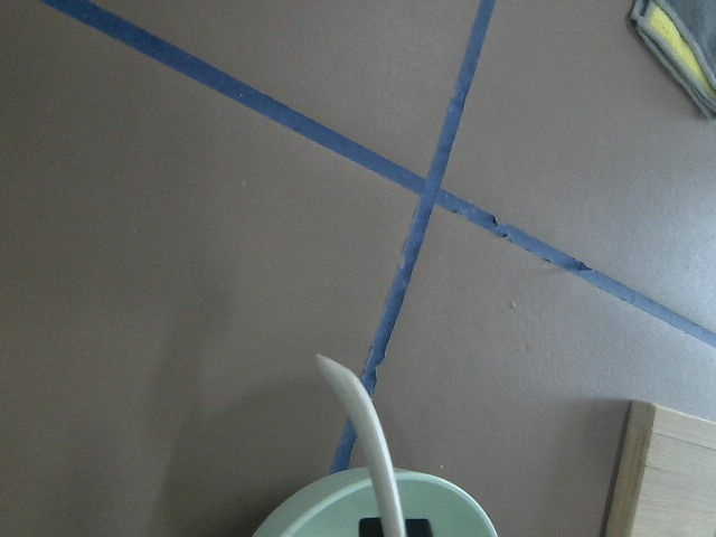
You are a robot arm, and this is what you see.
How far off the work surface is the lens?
Approx. 24 centimeters
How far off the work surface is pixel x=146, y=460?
Approx. 0 centimeters
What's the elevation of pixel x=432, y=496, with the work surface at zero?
Approx. 5 centimeters
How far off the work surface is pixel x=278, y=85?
Approx. 0 centimeters
